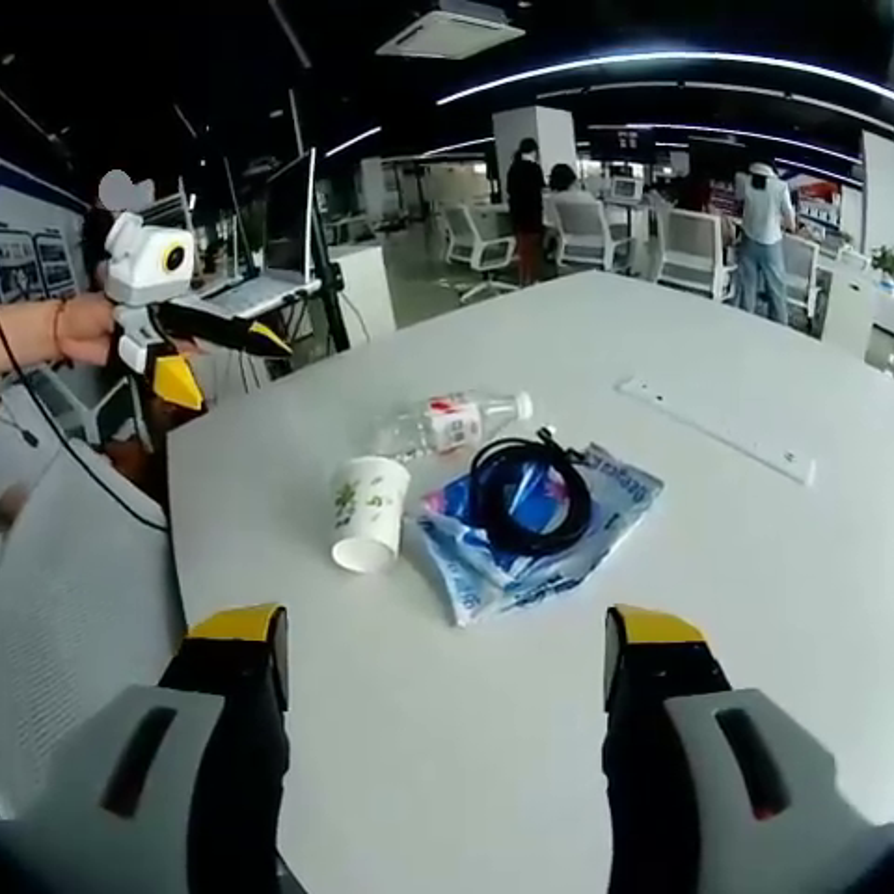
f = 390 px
larger item between the cup and the bottle at pixel (444,423):
The bottle.
the cup width (real):
2.1 in.
the bottle at pixel (444,423) - width:
2.2 in.
closer to viewer the cup vs the white power strip at pixel (684,410):
The cup.
closest between the bottle at pixel (444,423) and the blue printed packet:
The blue printed packet.
